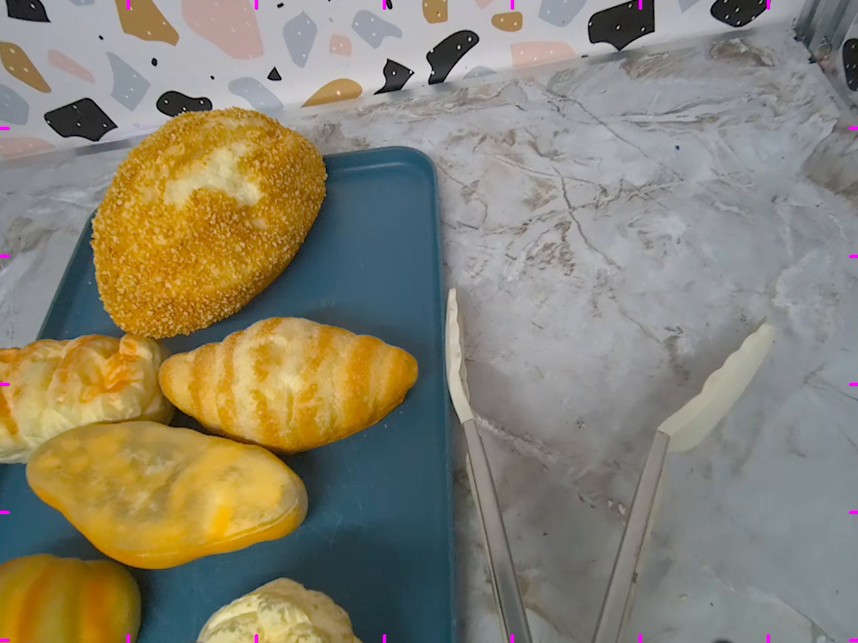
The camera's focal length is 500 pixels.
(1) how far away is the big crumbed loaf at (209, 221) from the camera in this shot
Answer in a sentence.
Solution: It's 27.2 centimeters away.
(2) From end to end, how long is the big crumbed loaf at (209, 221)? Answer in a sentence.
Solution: I'd guess 14.3 centimeters.
